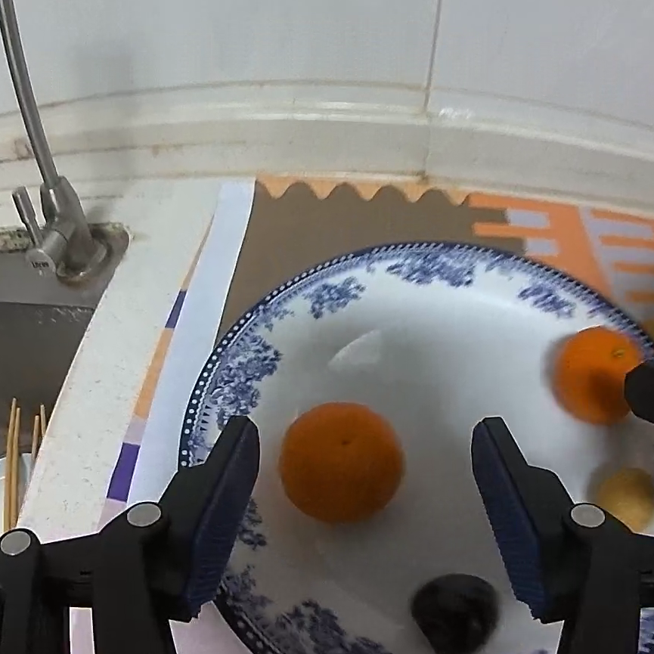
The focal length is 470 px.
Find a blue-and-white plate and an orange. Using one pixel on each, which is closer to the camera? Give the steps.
Blue-and-white plate: pixel (435, 335), depth ≈ 20.8 cm
Orange: pixel (339, 461), depth ≈ 13.3 cm
Comparison: 13.3 < 20.8
Closer to the camera: orange
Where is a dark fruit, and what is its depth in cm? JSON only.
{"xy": [456, 608], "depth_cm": 11.3}
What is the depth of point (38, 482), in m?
0.148
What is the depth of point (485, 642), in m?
0.115
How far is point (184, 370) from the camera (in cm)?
19.2
